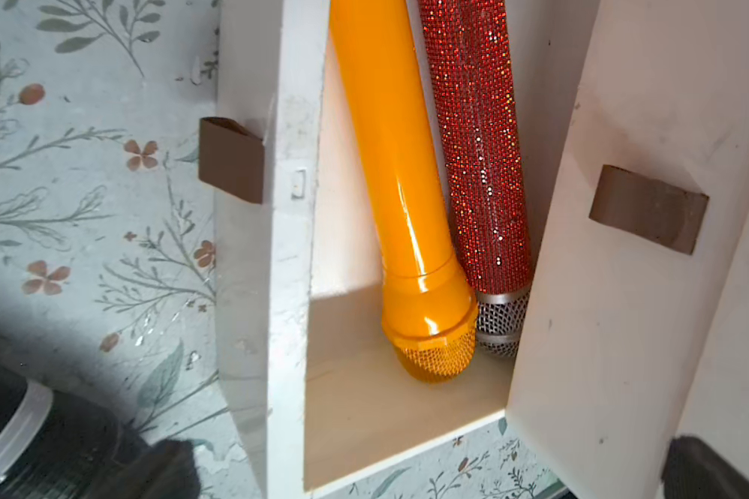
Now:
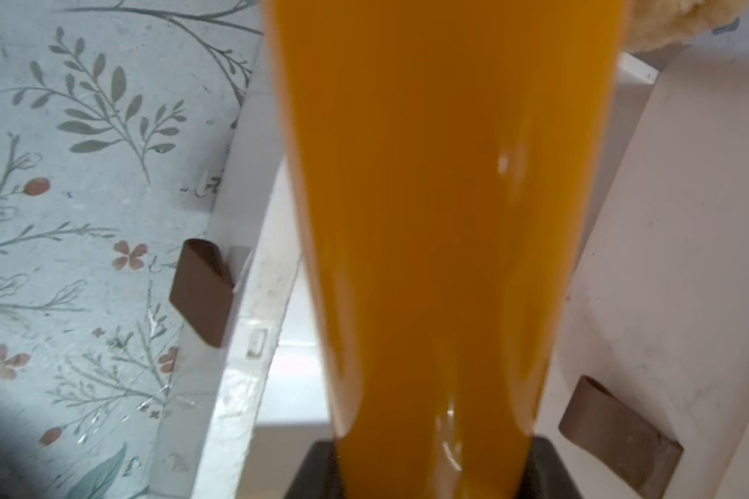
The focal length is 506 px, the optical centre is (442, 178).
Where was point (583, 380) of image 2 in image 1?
[605, 169]
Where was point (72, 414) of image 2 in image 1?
[124, 319]
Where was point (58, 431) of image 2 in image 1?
[116, 337]
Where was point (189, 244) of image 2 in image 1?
[206, 121]
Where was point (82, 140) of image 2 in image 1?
[65, 39]
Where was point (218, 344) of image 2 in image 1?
[260, 200]
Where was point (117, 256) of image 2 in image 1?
[129, 157]
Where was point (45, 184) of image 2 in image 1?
[39, 90]
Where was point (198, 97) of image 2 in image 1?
out of view
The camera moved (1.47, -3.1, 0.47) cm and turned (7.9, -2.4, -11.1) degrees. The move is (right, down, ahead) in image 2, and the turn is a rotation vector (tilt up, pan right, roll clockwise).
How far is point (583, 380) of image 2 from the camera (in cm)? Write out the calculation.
Match in image 1: (605, 169)
Lens distortion: small, but non-square pixels can throw off triangulation
Depth by eye ≈ 18.0 cm
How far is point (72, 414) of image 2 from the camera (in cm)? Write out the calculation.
Match in image 1: (124, 319)
Lens distortion: small, but non-square pixels can throw off triangulation
Depth by eye ≈ 20.2 cm
